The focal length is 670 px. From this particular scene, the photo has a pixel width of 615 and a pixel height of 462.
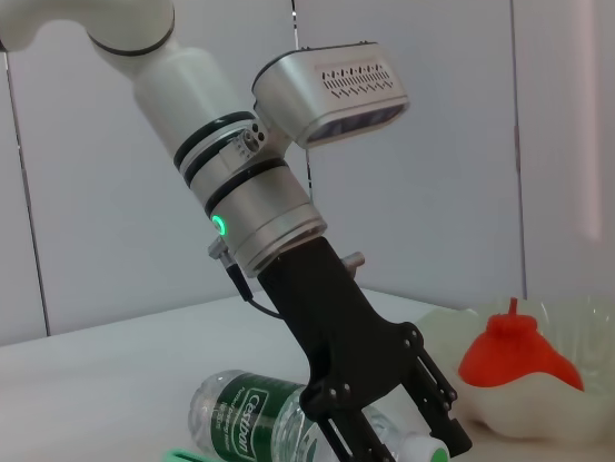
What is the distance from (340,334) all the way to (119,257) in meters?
0.62

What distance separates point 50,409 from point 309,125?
419 millimetres

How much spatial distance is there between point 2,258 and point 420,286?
0.52 m

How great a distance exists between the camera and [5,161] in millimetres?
834

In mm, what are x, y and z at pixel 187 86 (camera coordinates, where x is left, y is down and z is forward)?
(68, -82, 383)

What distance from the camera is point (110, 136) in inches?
34.89

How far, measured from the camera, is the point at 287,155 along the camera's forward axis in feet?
3.30

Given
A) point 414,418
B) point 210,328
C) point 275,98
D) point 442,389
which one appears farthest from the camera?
point 210,328

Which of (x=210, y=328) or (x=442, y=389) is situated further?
(x=210, y=328)

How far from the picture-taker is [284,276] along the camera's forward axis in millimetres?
356

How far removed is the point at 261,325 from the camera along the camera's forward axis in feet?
2.68

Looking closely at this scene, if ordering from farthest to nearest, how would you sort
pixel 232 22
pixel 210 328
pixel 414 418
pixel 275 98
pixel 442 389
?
pixel 232 22, pixel 210 328, pixel 414 418, pixel 442 389, pixel 275 98

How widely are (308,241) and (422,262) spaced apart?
51.2cm

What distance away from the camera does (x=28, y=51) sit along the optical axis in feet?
2.73

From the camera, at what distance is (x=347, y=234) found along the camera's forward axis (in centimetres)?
97.6

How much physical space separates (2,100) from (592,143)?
2.189 feet

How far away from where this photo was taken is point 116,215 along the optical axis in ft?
2.95

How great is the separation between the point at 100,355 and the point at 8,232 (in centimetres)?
21.5

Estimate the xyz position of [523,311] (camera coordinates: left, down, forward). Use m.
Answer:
(-0.192, 0.071, 0.599)

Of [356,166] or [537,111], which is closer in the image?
[537,111]

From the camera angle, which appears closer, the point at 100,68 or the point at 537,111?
the point at 537,111

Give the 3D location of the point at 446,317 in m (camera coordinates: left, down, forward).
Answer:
(-0.121, 0.076, 0.586)

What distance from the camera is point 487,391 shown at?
0.43 m
